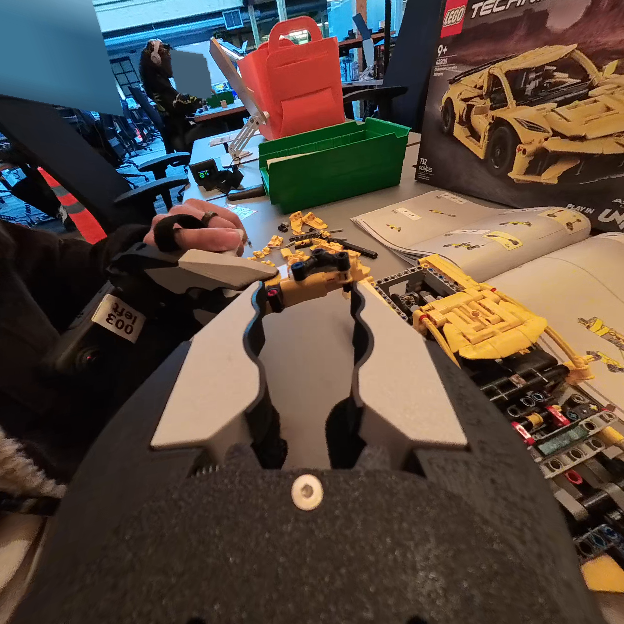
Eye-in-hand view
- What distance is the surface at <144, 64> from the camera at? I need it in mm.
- ~2156 millimetres
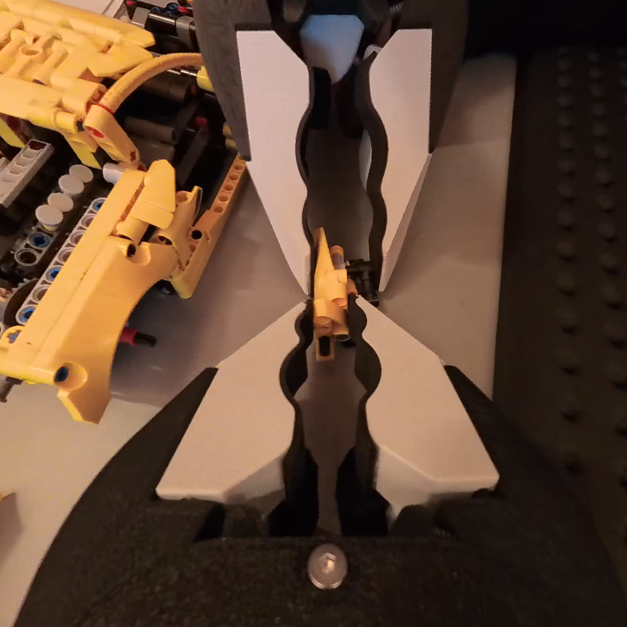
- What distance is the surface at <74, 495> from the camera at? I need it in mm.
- ~133 millimetres
